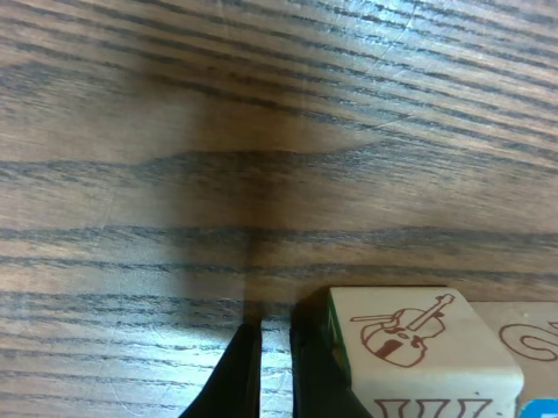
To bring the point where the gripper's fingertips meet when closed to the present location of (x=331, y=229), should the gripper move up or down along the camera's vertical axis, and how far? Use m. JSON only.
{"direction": "up", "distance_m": 0.029}

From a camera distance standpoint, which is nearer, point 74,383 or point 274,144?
point 274,144

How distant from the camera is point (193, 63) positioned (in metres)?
0.07

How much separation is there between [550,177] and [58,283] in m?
0.12

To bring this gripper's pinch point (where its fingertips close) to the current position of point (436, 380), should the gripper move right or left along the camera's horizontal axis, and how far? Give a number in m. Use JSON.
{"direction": "right", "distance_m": 0.029}

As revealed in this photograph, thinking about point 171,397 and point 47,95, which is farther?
point 171,397

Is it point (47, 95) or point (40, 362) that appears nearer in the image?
point (47, 95)

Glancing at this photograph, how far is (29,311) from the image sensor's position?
92mm

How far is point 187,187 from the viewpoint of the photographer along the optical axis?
8.2 cm

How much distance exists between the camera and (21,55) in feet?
0.24

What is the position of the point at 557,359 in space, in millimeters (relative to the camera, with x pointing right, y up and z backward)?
(53, -29, -73)

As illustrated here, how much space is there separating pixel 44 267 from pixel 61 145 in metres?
0.03

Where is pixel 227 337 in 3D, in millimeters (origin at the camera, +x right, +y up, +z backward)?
(-13, -33, -95)

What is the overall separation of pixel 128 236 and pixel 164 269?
1.1 cm

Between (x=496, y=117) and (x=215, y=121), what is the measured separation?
0.06m

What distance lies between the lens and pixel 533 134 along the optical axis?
80mm

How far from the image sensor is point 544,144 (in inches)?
3.17

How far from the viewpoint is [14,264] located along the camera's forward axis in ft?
0.29

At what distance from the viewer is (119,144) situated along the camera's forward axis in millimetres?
79

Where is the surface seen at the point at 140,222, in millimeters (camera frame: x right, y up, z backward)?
(-32, -3, -85)

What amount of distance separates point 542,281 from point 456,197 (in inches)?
1.26

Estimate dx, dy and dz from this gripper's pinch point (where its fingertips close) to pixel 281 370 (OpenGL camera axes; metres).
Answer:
(0.004, -0.009, -0.004)

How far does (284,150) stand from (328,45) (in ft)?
0.07

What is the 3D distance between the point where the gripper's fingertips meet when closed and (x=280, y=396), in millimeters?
19

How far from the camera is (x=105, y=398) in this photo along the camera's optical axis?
0.10 m
